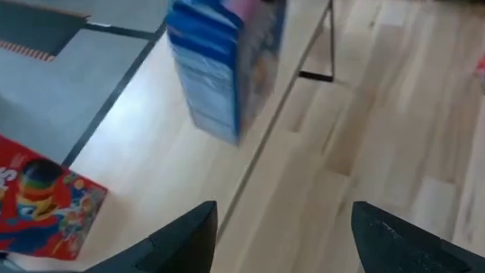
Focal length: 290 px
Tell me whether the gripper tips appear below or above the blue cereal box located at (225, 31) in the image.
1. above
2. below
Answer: 2
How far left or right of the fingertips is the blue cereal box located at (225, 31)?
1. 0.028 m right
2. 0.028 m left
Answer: 2
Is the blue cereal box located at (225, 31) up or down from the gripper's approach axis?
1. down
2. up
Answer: 2
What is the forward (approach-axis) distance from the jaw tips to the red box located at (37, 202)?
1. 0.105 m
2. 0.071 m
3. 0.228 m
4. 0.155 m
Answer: 1
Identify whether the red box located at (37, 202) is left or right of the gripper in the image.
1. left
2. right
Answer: 1
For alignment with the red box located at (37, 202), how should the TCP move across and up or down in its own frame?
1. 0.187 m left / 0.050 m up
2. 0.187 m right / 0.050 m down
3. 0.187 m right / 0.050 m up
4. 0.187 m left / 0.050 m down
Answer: 4
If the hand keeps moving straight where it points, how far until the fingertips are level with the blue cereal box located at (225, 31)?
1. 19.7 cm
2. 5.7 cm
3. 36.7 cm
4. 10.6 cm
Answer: 2
